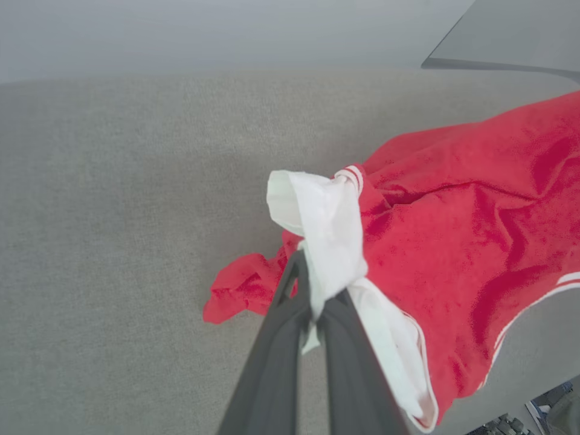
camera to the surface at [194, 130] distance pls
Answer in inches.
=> 14 in, roughly.
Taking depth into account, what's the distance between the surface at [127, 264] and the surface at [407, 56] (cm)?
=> approx 73 cm
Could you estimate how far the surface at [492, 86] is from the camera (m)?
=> 0.46 m, roughly.
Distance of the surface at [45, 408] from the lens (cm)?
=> Close to 28 cm.
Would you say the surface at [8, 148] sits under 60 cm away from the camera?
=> Yes
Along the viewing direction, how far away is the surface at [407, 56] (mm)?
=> The surface at [407, 56] sits about 679 mm away.
